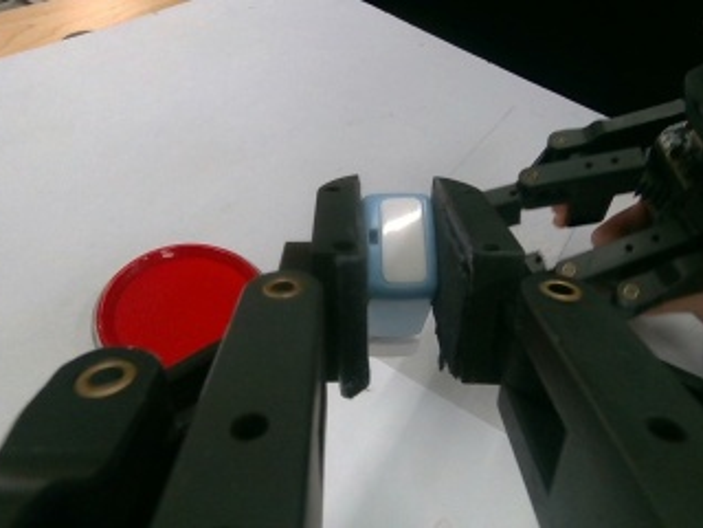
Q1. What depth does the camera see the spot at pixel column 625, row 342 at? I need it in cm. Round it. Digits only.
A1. 7

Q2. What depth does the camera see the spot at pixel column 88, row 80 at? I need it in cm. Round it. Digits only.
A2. 33

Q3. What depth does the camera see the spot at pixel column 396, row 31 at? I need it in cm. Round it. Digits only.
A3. 48

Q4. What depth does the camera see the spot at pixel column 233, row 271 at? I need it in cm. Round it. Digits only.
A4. 24

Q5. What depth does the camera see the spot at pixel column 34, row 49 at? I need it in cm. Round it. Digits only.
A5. 34

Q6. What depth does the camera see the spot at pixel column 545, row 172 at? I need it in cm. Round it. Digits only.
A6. 20

